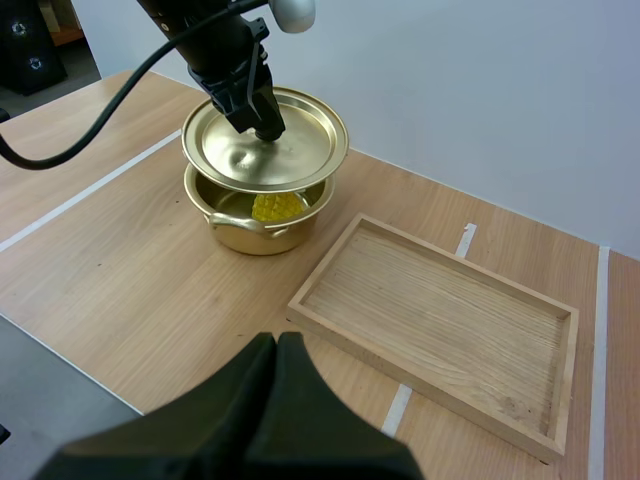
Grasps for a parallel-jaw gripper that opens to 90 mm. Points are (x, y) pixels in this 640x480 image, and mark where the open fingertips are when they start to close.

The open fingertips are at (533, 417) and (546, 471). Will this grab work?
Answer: No

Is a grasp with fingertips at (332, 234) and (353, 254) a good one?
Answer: No

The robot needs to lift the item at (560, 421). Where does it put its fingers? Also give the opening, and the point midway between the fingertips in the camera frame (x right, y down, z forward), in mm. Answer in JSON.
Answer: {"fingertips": [[403, 389], [415, 361]], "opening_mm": 31, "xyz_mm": [79, 119, 349]}

